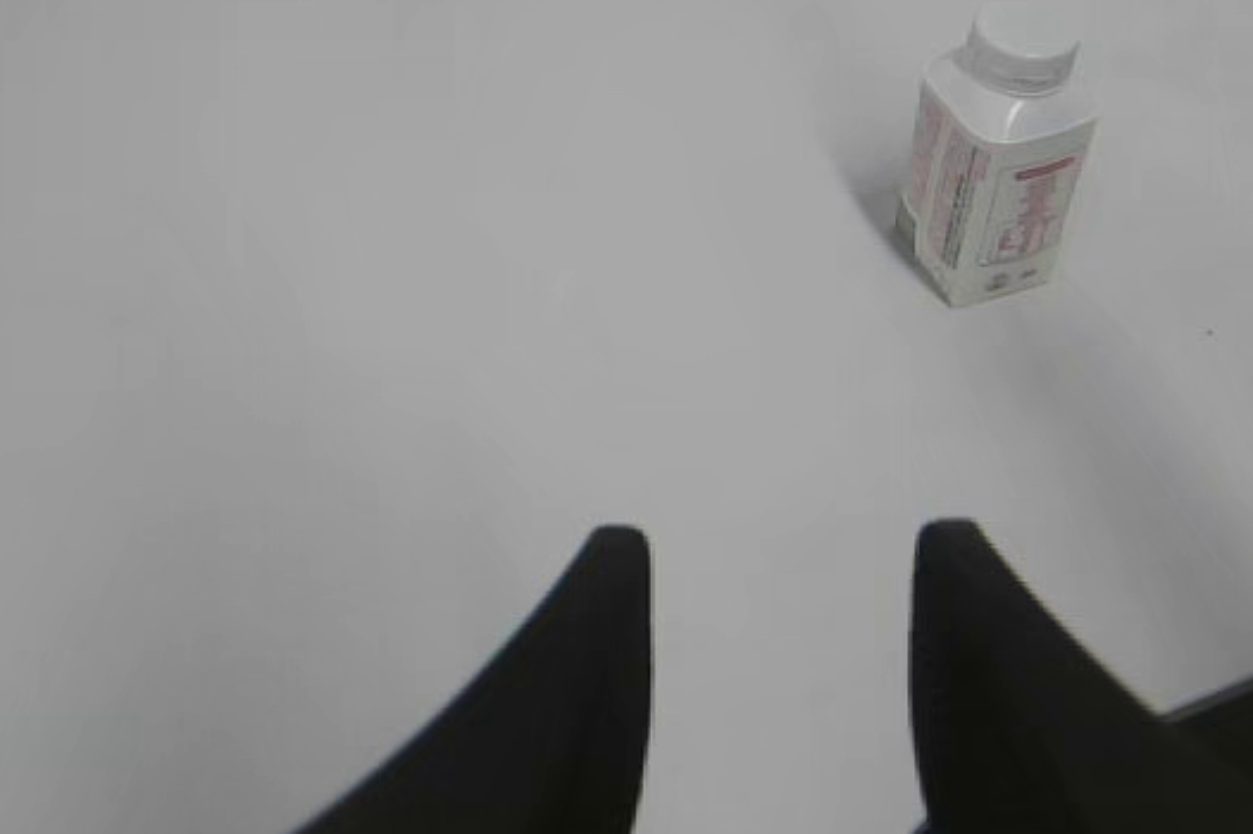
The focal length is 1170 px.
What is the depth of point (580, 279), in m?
0.449
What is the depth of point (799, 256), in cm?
46.5
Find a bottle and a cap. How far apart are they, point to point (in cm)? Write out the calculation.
Bottle: pixel (1006, 117), depth ≈ 39.3 cm
Cap: pixel (1023, 51), depth ≈ 38.4 cm
Difference in the image plane ≈ 2.1 cm
Depth difference = 39.3 - 38.4 = 0.9 cm
Distance = sqrt(difference in the image plane^2 + depth difference^2) = sqrt(2.1^2 + 0.9^2) = 2.3 cm
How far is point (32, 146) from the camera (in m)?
0.478
